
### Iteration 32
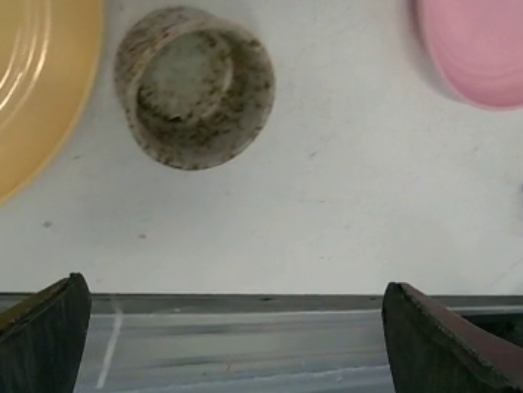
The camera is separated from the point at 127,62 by 26.0 cm.
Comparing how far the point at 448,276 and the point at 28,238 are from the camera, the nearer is the point at 28,238.

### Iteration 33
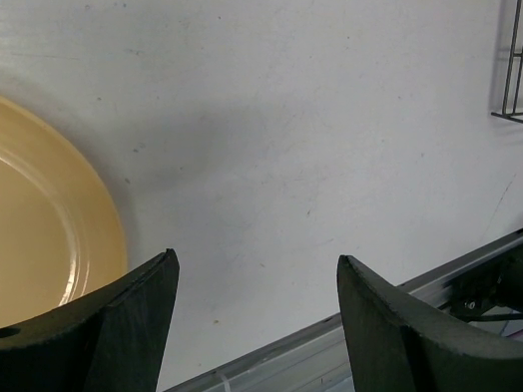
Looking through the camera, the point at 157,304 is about 12.4 cm away.

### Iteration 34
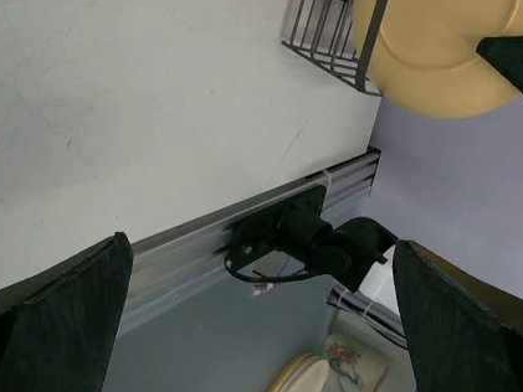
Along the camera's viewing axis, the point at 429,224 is 83.6 cm out.
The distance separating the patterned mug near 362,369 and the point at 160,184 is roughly 76.4 cm.
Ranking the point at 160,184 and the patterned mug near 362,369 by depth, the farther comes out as the patterned mug near 362,369.
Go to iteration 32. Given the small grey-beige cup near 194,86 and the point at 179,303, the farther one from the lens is the point at 179,303.
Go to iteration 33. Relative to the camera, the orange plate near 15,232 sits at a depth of 22.0 cm.
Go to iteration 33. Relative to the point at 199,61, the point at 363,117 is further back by 8.1 cm.
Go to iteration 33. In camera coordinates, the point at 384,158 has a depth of 36.3 cm.
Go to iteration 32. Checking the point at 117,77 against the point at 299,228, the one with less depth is the point at 117,77.
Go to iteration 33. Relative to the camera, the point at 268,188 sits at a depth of 30.5 cm.
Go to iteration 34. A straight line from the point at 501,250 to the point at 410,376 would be 38.8 cm long.
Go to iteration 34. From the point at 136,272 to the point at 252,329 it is 31.4 cm.
